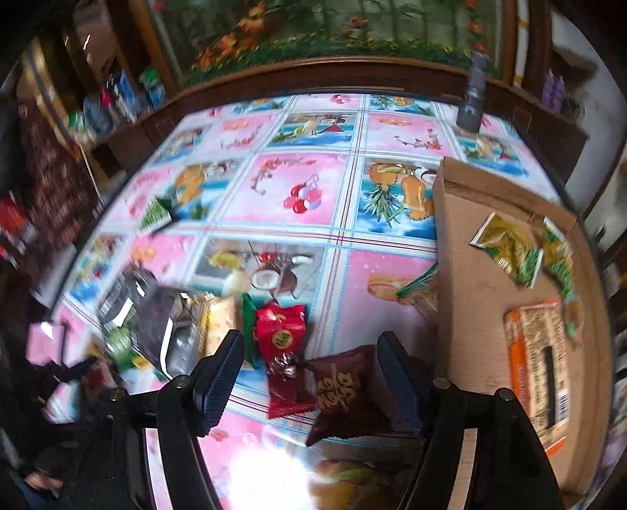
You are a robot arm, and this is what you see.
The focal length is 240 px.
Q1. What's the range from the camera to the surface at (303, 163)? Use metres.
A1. 0.284

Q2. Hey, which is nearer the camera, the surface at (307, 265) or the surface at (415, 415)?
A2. surface at (415, 415)

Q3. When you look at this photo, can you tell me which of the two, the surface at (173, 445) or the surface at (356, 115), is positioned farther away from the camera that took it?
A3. surface at (356, 115)

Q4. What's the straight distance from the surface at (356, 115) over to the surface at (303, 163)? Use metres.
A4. 0.171

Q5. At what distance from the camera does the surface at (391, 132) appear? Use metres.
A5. 0.304

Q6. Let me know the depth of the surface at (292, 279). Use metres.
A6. 0.200

